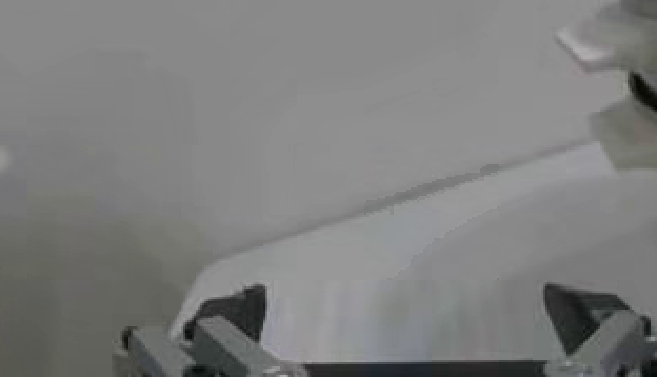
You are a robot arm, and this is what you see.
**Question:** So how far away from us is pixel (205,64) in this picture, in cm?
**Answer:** Looks like 73.0 cm.

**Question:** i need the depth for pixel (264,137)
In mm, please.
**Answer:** Close to 756 mm.

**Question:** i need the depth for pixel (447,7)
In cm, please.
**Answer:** The depth is 68.7 cm.

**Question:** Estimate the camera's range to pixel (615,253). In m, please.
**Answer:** Close to 0.518 m.

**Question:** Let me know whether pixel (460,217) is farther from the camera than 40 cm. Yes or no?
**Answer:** Yes.

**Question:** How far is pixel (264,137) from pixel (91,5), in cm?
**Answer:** Straight line: 22.4 cm.

